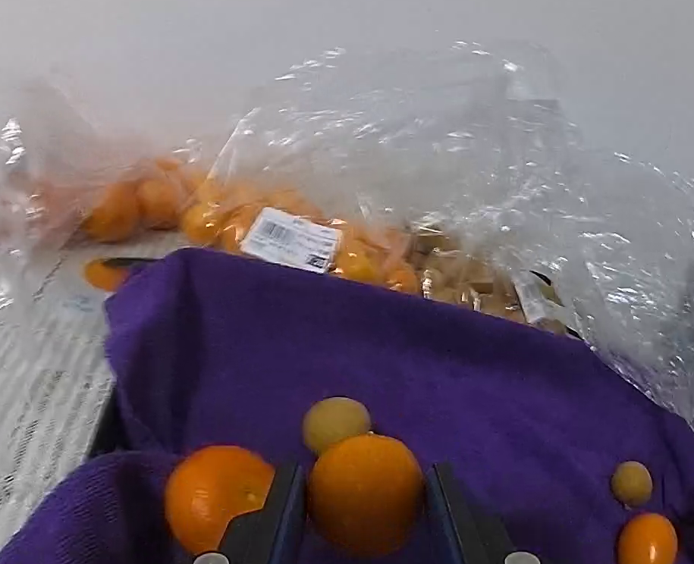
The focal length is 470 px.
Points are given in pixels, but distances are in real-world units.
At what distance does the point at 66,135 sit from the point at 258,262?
6.16 inches

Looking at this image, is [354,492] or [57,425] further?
[57,425]

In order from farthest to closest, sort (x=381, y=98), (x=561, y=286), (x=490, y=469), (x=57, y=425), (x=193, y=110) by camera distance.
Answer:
(x=193, y=110)
(x=381, y=98)
(x=561, y=286)
(x=490, y=469)
(x=57, y=425)

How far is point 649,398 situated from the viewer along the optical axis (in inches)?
10.14

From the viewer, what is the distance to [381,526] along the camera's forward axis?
104 mm

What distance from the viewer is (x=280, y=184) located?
1.062 feet

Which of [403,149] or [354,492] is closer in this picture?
[354,492]

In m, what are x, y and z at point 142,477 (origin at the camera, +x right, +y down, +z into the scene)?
(-0.066, 0.060, 0.129)

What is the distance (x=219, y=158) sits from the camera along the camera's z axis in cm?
31.5

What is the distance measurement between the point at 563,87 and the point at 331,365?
0.344 metres

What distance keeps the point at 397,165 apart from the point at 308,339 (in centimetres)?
16.9

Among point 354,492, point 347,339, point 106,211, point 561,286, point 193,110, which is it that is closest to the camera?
point 354,492

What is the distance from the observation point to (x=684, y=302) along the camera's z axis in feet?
0.961

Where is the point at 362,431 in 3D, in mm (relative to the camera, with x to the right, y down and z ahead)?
(6, 59, 179)

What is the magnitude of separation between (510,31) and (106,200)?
348 millimetres

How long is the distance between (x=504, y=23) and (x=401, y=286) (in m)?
0.258

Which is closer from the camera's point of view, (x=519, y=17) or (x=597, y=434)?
(x=597, y=434)

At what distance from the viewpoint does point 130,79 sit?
339 mm

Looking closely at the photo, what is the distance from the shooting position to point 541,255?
1.037ft

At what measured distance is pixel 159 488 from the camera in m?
0.133

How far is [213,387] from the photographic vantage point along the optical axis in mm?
200

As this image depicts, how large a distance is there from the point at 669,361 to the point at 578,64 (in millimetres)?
280

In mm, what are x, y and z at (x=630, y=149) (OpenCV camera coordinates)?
(293, -152, 414)
